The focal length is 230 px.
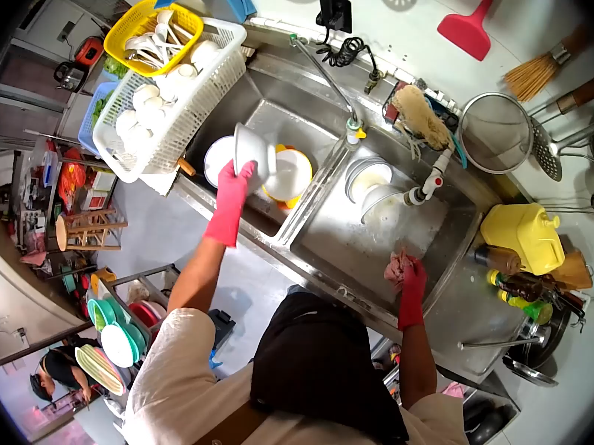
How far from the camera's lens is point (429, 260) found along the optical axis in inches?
28.19

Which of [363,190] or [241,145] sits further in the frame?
[363,190]

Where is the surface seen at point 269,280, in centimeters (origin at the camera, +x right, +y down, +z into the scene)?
(-17.6, 37.4, 143.3)

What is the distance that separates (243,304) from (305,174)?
3.630ft

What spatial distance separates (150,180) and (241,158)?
50.5 centimetres

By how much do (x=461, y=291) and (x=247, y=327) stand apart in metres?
1.425

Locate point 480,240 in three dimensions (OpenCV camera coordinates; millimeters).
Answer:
(605, 58, 574)

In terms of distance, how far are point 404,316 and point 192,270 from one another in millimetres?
509

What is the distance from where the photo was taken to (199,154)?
0.820 meters

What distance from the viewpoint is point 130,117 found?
605 mm

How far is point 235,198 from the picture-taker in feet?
1.465

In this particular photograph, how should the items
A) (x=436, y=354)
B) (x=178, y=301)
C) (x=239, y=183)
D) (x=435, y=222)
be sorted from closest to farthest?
1. (x=178, y=301)
2. (x=239, y=183)
3. (x=436, y=354)
4. (x=435, y=222)

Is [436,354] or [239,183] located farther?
[436,354]

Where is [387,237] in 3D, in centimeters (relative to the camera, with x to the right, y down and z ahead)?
(35.9, 5.9, 85.4)

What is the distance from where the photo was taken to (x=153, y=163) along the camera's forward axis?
565 mm

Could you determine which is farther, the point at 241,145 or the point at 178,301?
the point at 241,145

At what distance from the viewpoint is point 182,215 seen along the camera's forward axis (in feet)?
5.143

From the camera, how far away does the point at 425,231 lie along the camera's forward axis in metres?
0.822

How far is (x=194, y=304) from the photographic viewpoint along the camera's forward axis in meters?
0.389

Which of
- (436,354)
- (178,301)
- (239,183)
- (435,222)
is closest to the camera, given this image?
(178,301)

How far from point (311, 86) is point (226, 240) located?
21.74 inches

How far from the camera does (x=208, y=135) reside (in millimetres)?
808

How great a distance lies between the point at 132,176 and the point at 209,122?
37.6 cm
